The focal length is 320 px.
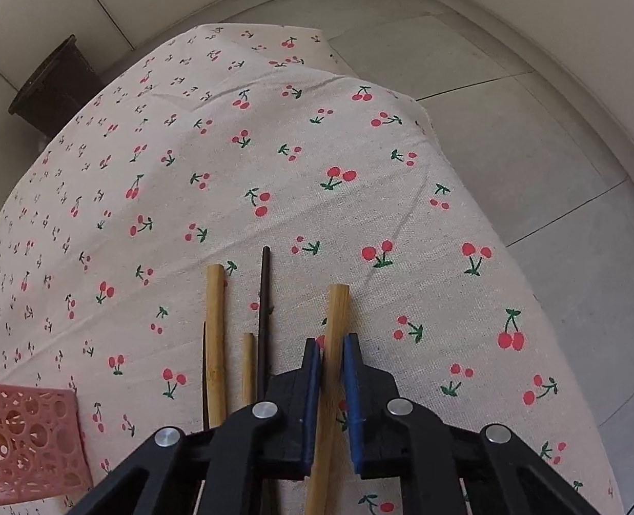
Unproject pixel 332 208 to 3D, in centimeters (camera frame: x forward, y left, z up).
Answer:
(14.5, -0.7, 2.3)

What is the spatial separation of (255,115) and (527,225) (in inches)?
15.23

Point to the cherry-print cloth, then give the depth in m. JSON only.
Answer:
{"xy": [235, 164], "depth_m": 0.167}

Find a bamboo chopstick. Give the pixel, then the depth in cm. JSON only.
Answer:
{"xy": [338, 303], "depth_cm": 12.4}

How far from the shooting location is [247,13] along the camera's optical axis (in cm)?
76.9

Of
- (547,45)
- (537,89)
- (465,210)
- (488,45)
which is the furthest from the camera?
(488,45)

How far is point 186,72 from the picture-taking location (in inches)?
8.41

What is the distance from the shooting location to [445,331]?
11.5 centimetres

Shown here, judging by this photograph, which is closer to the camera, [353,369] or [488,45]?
[353,369]

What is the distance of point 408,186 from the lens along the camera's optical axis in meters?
0.141

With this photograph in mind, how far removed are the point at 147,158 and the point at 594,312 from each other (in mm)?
527

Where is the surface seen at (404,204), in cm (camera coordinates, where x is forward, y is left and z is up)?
(13.8, -3.9, 2.4)

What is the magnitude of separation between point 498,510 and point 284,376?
75 mm

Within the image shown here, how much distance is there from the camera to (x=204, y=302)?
0.470ft

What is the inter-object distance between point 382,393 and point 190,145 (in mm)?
170

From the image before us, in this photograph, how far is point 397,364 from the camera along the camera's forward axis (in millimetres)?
115

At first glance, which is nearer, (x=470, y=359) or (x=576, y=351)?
(x=470, y=359)

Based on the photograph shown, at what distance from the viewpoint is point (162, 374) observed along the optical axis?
0.136 meters

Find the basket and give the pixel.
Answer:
(15, 446)

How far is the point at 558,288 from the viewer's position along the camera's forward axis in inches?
13.02
